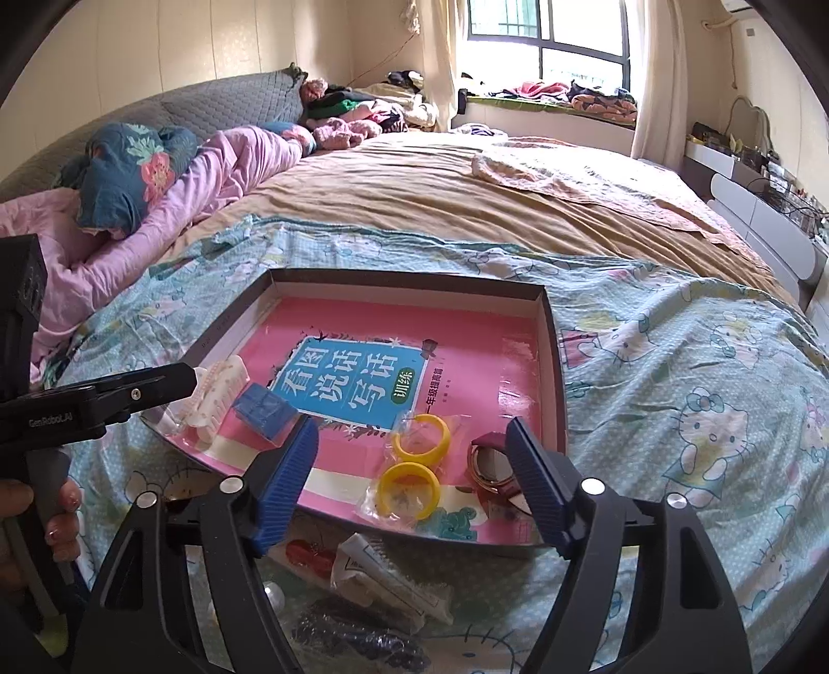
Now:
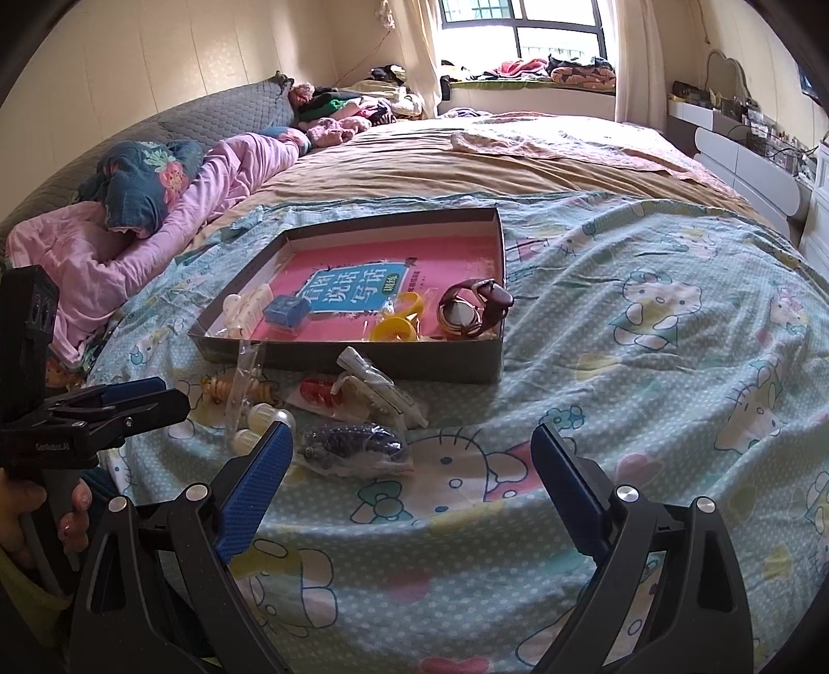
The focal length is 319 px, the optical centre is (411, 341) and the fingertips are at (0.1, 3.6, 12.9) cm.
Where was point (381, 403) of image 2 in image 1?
[398, 603]
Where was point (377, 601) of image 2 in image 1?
out of view
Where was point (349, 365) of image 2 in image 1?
[357, 557]
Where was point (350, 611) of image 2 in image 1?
out of view
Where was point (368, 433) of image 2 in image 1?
[385, 651]
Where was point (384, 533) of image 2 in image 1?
out of view
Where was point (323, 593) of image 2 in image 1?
out of view
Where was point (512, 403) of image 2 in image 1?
[549, 586]
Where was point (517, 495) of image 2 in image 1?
out of view
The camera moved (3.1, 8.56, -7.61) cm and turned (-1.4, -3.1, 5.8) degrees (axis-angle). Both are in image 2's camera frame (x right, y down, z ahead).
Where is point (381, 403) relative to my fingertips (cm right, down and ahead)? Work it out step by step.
Same point in image 1: (398, 603)
Lens distortion: too large to triangulate
Estimated depth ≈ 19.4 cm
Right of the camera = (x − centre x) × depth / focal length = (381 − 411) × 19.4 / 319 = -1.8 cm
Down from the camera = (y − centre y) × depth / focal length = (403 − 341) × 19.4 / 319 = 3.8 cm
Offset = (right, down, depth) − fingertips = (-1.8, 3.8, 19.4) − (0.1, 3.6, 12.9) = (-1.9, 0.2, 6.5) cm
Is that point where the fingertips would close? no
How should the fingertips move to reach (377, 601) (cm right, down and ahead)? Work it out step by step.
Same point in image 1: out of view, so can't triangulate
Estimated depth ≈ 11.9 cm
Right of the camera ≈ -1.7 cm
Down from the camera ≈ 13.0 cm
Offset = (right, down, depth) − fingertips = (-1.7, 13.0, 11.9) − (0.1, 3.6, 12.9) = (-1.8, 9.4, -1.0) cm
Is that point where the fingertips would close? no
